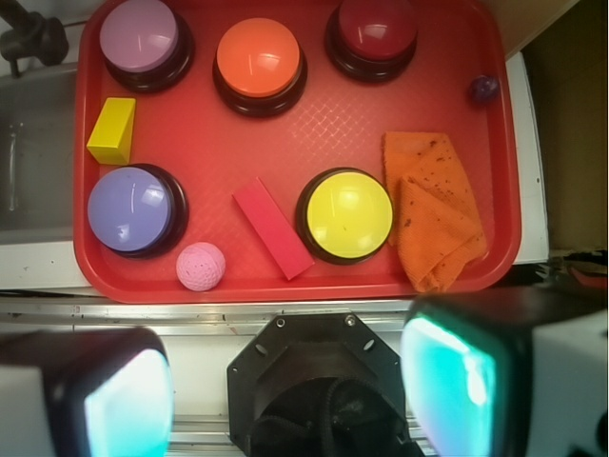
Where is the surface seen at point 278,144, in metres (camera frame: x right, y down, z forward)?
(-0.010, -0.082, 0.288)

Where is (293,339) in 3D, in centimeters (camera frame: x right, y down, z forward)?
(0.4, 9.0, 26.6)

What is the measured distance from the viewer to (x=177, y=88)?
0.287m

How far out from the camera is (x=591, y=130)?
0.885 ft

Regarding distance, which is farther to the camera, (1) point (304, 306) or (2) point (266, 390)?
(1) point (304, 306)

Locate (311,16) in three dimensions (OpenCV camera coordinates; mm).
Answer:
(22, -210, 294)

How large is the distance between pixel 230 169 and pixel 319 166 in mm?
81

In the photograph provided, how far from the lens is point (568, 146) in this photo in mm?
294

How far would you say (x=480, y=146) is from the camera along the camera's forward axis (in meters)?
0.294

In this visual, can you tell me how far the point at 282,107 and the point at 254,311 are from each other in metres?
0.184

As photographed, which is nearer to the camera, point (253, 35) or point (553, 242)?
point (253, 35)

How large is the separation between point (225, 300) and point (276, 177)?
0.118m

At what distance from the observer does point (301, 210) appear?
0.880 feet

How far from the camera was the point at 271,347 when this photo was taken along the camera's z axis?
0.265 m

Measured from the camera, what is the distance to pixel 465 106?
295 millimetres

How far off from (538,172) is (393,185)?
0.585ft

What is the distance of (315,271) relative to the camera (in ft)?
0.931

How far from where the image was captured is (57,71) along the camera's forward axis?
0.288 meters

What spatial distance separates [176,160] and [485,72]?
12.39 inches

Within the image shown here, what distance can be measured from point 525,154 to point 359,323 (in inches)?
10.02

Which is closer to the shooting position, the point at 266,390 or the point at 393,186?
the point at 266,390
